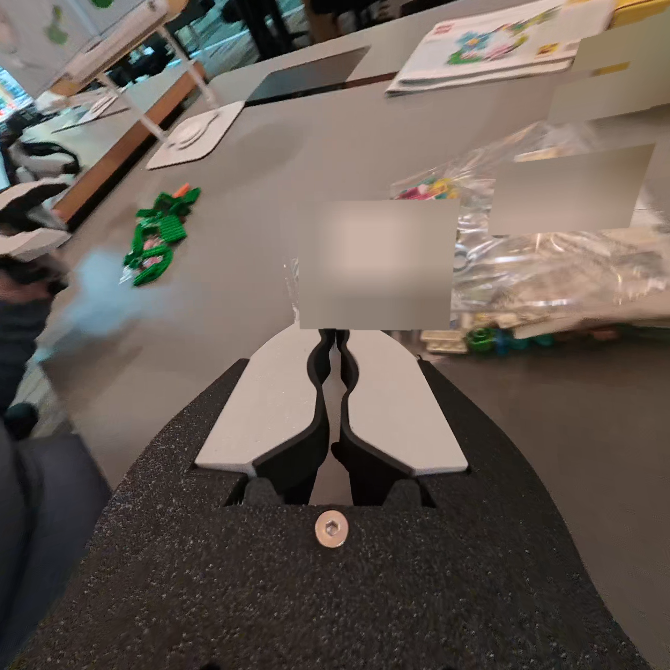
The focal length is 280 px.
Q: From where this photo was taken, how far away is point <237, 420>?
A: 1.7 centimeters
B: 2.8 centimeters
C: 4.5 centimeters
D: 7.3 centimeters
A: D
Q: Guess how far point <296, 390> is from the lens.
A: 15.7 centimeters
B: 8.3 centimeters
A: B
Q: Find the distance between point <298, 432> and the camera.
A: 3.7 centimeters
B: 7.0 centimeters
C: 13.2 centimeters
A: B
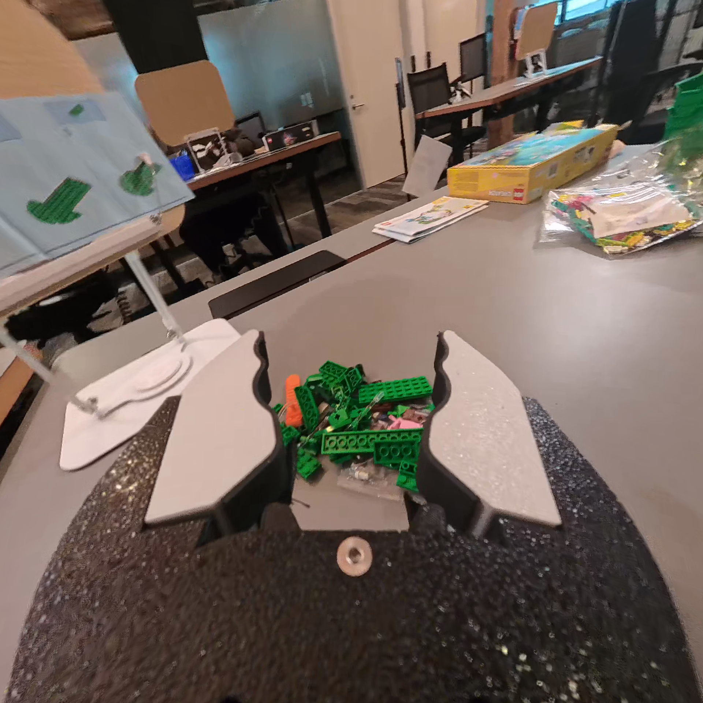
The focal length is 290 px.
Q: From where this photo was taken, how far away is point <625, 620>?
A: 2.1 centimeters
B: 4.6 centimeters
C: 1.0 centimeters
A: B
Q: Guess how far point <483, 74> is from the lens.
A: 302.6 centimeters
B: 634.6 centimeters
A: A
Q: Find the distance between point <209, 125> and the camera.
A: 1012.0 centimeters
B: 133.1 centimeters
C: 261.7 centimeters
D: 514.6 centimeters
A: B
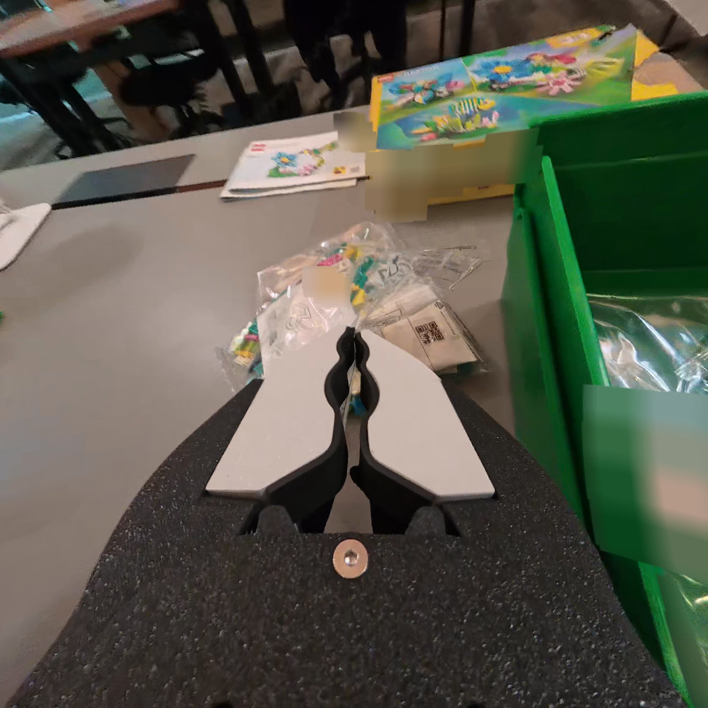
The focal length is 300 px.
Q: From where this photo was taken, how far away is point <613, 107>?
A: 29.6 centimeters
B: 14.4 centimeters
A: B
Q: Guess how far point <170, 55> is from the lens.
A: 133.0 centimeters
B: 186.3 centimeters
C: 260.8 centimeters
A: B
Q: Find the distance between point <194, 487> and the camera.
A: 3.1 centimeters
B: 6.4 centimeters
A: B
